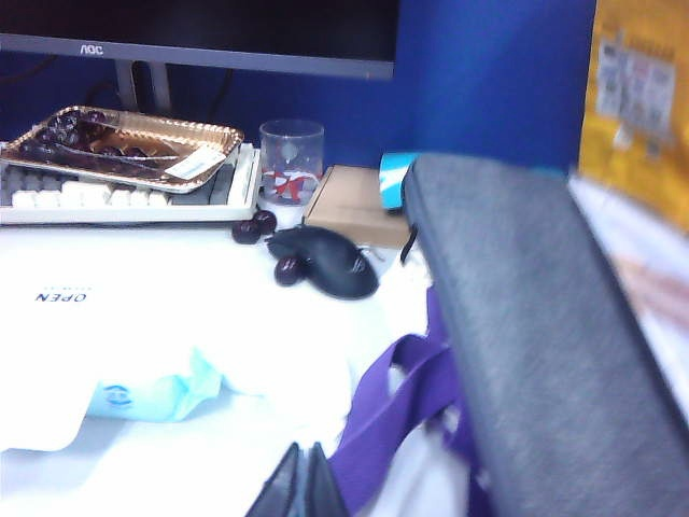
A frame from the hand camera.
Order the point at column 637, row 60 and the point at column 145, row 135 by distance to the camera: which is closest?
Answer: point at column 637, row 60
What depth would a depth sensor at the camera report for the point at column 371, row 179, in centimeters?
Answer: 63.1
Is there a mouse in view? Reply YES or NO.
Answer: YES
